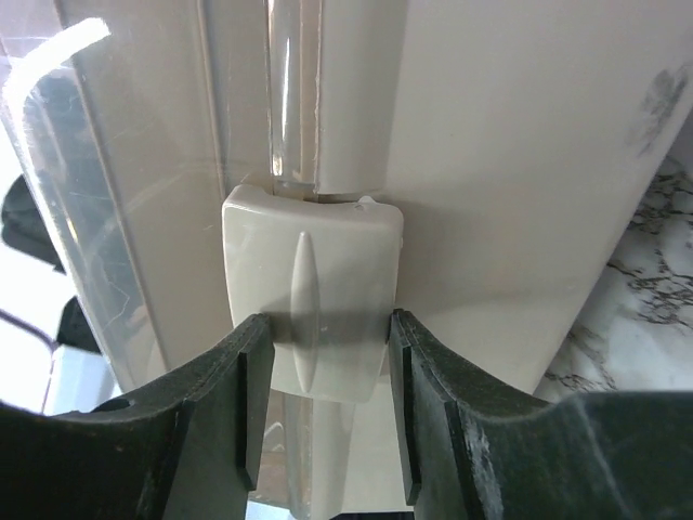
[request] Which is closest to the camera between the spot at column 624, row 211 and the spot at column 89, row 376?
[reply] spot at column 624, row 211
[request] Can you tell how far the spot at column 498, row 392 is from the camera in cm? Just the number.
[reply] 7
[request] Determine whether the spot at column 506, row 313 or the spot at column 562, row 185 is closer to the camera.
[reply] spot at column 562, row 185
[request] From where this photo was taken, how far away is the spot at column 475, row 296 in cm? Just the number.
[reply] 16
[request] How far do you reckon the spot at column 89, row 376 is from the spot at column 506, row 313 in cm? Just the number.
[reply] 43
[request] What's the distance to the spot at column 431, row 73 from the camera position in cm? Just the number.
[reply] 11
